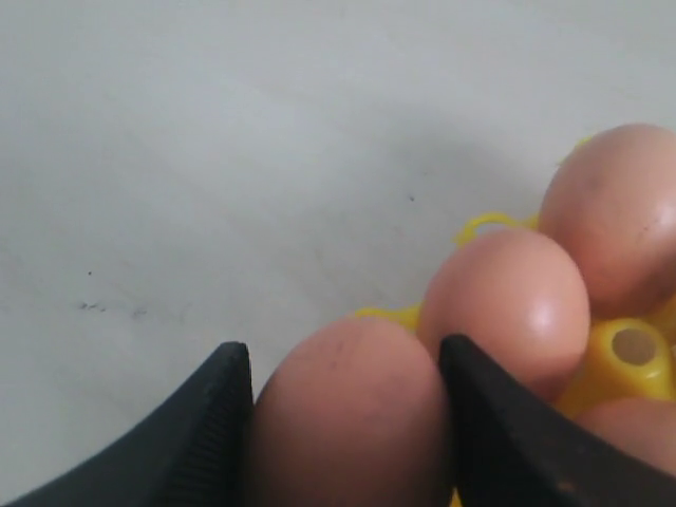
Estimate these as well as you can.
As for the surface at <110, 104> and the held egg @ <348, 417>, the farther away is the surface at <110, 104>.
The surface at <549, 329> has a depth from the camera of 11.9 centimetres.
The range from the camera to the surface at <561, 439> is 7.5 centimetres.
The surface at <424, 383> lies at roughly 9.9 centimetres from the camera.
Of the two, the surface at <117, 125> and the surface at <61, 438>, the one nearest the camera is the surface at <61, 438>.
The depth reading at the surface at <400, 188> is 23.2 centimetres.
